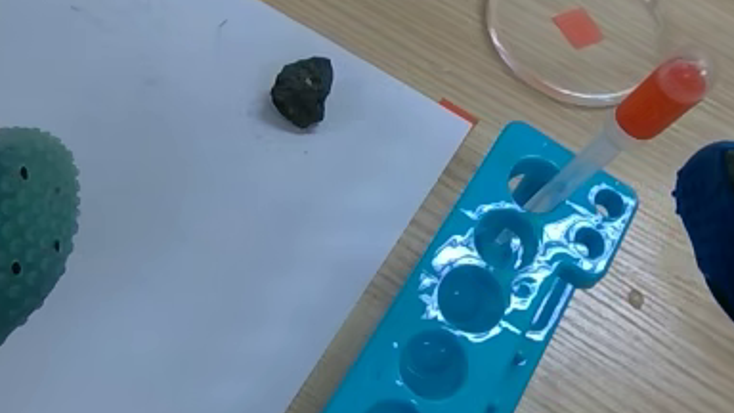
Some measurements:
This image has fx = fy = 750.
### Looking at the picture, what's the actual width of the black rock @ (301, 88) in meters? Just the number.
0.022

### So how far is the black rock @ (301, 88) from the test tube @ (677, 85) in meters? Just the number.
0.171

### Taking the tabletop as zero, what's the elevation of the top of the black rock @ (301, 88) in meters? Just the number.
0.018

